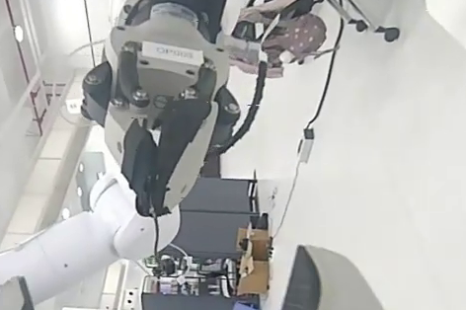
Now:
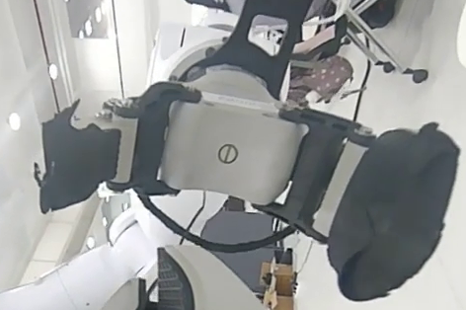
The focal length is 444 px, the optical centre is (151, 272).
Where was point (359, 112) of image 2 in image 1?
[333, 73]
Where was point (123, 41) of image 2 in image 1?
[92, 0]
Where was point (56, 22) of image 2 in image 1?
out of view
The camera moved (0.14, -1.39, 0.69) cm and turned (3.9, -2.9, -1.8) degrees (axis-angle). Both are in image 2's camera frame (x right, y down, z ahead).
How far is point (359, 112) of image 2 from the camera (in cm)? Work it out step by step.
Match in image 1: (333, 73)
Lens distortion: small
With the camera's turn undone = (333, 73) rotated by (-3.9, 2.9, 1.8) degrees = (360, 110)
Parallax in y = 110 − 112 = -2 px, too small to triangulate
Estimated depth ≈ 291.2 cm
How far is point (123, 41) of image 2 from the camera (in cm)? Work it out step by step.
Match in image 1: (92, 0)
Lens distortion: small
With the camera's turn undone = (92, 0) rotated by (-3.9, 2.9, 1.8) degrees = (124, 40)
Parallax in x = 124 − 123 = 1 px, too small to triangulate
Estimated depth ≈ 716.6 cm
